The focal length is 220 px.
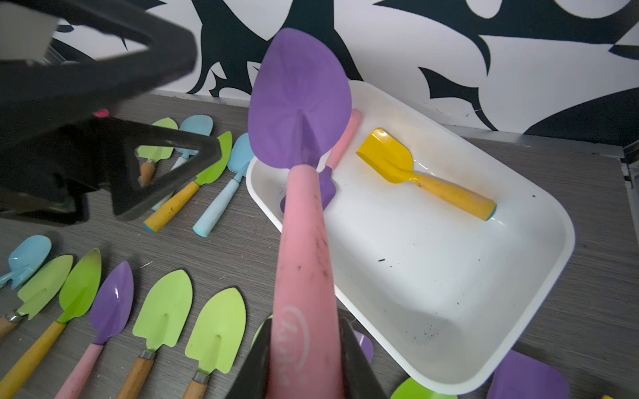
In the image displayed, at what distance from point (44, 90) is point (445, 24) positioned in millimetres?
380

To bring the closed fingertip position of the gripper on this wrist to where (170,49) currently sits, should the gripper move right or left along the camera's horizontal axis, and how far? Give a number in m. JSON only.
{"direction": "left", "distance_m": 0.052}

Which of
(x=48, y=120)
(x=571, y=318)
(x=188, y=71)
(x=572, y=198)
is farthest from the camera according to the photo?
(x=572, y=198)

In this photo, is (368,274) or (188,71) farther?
(368,274)

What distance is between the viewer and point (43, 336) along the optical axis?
33.9 cm

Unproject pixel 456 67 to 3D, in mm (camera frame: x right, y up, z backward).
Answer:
(215, 180, -324)

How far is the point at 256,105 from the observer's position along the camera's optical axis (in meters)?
0.137

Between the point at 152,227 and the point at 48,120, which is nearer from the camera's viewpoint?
the point at 48,120

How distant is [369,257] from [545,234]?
0.646 ft

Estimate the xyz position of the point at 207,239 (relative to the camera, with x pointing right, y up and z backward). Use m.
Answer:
(-0.169, -0.060, -0.375)

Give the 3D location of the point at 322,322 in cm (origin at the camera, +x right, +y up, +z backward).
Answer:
(0.5, -3.6, -7.2)

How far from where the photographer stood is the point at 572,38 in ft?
0.854

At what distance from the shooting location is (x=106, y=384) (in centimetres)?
31.9

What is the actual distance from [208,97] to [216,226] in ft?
1.036

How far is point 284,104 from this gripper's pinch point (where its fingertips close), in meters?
0.113

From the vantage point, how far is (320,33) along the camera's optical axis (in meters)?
0.338

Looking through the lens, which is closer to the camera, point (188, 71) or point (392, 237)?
point (188, 71)

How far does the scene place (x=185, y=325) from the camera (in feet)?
1.088

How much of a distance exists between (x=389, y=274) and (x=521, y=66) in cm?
31.4

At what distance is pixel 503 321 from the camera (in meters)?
0.225

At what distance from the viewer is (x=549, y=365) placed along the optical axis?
0.249 meters

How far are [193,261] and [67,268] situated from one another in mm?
241

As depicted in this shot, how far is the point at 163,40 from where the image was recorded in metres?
0.083

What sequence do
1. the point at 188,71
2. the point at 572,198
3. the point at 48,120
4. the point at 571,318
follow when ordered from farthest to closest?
the point at 572,198, the point at 571,318, the point at 188,71, the point at 48,120

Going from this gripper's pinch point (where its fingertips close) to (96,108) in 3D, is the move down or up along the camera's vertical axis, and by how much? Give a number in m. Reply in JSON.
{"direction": "up", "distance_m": 0.079}

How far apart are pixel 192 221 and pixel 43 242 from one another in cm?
29.4

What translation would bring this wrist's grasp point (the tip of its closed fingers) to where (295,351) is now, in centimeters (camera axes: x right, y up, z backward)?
(-0.4, 1.0, 3.1)
